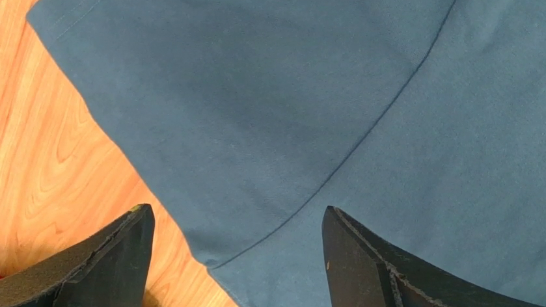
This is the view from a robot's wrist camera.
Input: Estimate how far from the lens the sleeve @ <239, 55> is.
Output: 22.2 cm.
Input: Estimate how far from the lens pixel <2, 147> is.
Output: 28.3 cm.
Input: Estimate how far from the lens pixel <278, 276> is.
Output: 26.0 cm.
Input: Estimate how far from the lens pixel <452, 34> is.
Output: 19.6 cm.
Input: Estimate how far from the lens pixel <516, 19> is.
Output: 18.8 cm.
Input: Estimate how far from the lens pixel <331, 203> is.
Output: 23.6 cm.
